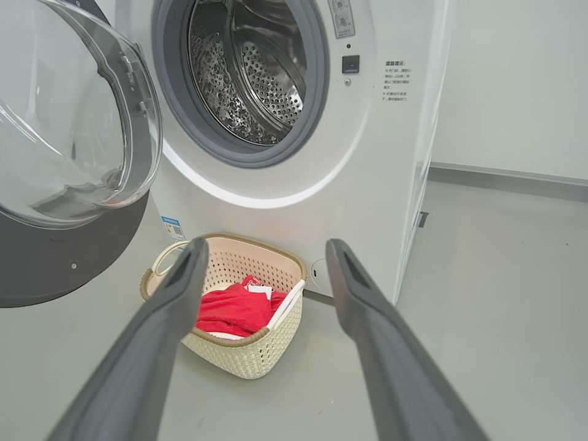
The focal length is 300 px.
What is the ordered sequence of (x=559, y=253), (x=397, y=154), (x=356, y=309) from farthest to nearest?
(x=559, y=253), (x=397, y=154), (x=356, y=309)

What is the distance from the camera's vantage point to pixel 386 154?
1.438ft

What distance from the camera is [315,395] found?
488 mm

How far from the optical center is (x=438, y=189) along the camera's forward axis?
1047 millimetres

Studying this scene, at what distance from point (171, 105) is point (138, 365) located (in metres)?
0.590

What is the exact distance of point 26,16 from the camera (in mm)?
271

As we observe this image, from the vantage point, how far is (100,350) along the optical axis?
567mm

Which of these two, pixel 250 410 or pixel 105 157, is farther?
pixel 250 410

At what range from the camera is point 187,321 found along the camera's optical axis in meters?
0.085

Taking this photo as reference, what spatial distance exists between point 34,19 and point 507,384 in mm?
792

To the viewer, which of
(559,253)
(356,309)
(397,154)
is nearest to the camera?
(356,309)

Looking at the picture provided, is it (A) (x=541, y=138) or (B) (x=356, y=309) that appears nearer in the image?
(B) (x=356, y=309)

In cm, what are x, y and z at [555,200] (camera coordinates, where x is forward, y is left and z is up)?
(93.4, -74.5, 5.5)

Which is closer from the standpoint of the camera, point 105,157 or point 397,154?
point 105,157

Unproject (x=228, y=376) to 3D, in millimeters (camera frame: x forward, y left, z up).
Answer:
(523, 121, -290)

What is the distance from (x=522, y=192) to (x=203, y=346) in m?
1.026

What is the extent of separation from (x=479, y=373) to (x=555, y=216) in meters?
0.590

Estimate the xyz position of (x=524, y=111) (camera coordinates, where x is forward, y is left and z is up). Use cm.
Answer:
(85.3, -59.1, 28.0)

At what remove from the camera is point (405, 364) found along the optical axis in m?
0.067

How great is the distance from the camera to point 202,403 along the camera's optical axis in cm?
47.7

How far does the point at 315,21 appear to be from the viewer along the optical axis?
403 millimetres

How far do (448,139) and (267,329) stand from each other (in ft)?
2.725
